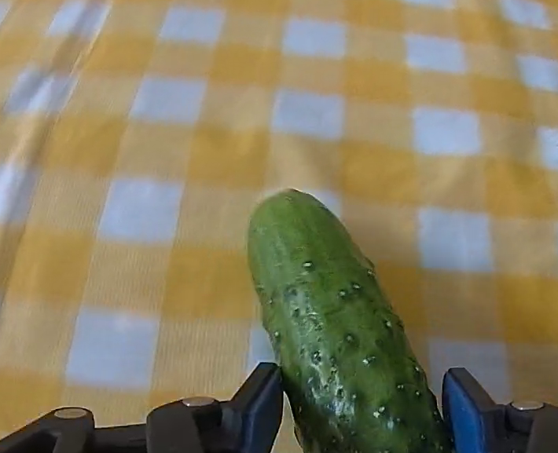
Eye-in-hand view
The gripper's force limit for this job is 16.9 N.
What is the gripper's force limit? 16.9 N
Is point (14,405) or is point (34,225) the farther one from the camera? point (34,225)
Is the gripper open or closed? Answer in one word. Open
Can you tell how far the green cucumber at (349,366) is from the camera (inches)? 5.2
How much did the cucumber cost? Can't tell from the photo.
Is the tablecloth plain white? No, it has a yellow and white checked pattern.
